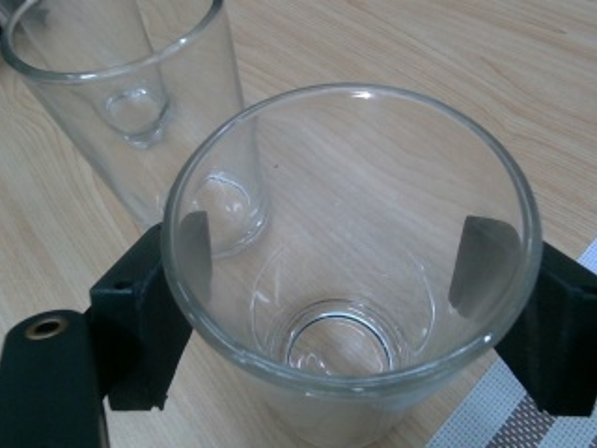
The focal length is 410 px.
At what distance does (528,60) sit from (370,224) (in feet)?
0.664

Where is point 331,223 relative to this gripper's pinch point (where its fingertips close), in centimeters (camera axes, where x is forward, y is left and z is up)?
(2.5, -0.4, 0.7)

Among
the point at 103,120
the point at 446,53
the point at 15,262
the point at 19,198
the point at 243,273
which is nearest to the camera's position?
the point at 103,120

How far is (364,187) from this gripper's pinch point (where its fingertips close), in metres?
0.022

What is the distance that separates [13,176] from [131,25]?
138 mm

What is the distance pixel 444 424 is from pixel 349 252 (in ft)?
0.231

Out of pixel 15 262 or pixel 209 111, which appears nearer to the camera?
pixel 209 111

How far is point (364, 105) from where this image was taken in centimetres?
9.3

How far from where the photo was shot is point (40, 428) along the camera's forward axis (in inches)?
1.94

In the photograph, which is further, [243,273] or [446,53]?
[446,53]

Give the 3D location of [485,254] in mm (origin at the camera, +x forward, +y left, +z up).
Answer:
(89, -41, -7)

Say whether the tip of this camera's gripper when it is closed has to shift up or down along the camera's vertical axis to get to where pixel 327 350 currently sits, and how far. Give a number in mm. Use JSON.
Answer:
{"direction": "down", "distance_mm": 45}

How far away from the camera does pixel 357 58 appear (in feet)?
0.890

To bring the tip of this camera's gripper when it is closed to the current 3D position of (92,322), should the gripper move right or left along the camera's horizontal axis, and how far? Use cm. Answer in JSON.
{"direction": "left", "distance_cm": 4.4}

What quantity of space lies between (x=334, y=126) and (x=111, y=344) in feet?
0.222

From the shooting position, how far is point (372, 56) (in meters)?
0.271

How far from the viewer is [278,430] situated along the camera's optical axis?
14.9 centimetres

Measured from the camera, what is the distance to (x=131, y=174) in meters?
0.130

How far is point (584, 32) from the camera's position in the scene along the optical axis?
268 millimetres

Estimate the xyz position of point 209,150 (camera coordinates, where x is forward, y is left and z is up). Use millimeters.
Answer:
(86, 19, 16)

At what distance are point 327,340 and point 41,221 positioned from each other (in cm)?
16.4

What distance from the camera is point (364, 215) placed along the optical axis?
13.0cm

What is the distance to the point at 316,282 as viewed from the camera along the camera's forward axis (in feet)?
0.536

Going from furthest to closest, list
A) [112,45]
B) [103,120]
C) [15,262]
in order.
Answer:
[15,262]
[112,45]
[103,120]

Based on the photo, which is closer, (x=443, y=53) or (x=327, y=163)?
(x=327, y=163)

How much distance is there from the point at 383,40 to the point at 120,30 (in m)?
0.186

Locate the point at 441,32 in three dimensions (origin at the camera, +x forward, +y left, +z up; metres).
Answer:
(0.281, -0.099, 0.133)
